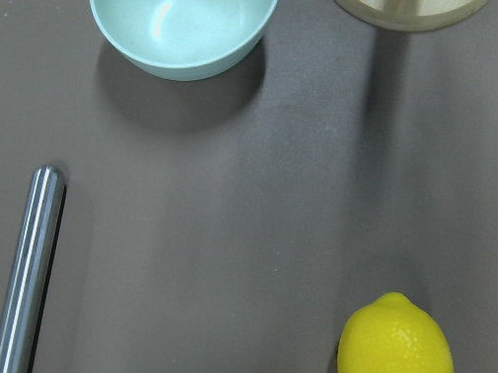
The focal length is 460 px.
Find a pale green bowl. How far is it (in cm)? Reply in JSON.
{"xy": [180, 39], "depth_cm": 36.4}
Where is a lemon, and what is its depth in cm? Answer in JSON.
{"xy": [395, 367], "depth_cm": 25.0}
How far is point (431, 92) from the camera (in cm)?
33.9
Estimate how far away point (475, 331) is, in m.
0.306
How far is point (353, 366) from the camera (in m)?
0.264
